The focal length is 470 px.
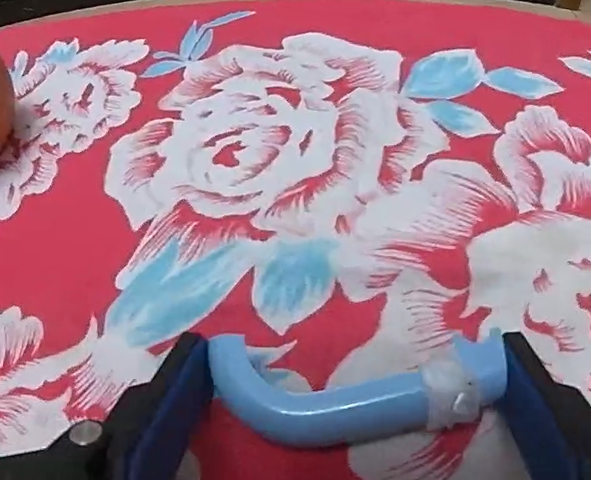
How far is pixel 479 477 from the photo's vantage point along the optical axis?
10.0 cm

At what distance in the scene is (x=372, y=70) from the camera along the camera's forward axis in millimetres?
196

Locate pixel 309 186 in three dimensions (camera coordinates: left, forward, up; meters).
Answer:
(-0.005, 0.160, 0.018)

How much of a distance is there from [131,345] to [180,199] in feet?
0.181

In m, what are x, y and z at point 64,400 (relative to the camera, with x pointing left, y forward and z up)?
(0.069, 0.122, -0.047)

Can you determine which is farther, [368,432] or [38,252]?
[38,252]

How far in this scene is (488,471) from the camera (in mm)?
100

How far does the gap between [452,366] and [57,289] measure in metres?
0.125

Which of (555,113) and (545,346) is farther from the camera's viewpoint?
(555,113)

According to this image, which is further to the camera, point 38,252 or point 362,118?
point 362,118

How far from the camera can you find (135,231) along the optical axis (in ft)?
0.512

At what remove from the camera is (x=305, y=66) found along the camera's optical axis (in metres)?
0.201

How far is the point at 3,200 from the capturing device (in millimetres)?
173

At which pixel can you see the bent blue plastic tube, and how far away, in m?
[349,403], 0.103 m

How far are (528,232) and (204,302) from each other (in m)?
0.105

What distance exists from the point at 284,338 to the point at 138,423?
0.054m

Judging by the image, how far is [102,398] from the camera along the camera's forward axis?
0.122m

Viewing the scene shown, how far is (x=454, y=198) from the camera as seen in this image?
0.495 feet
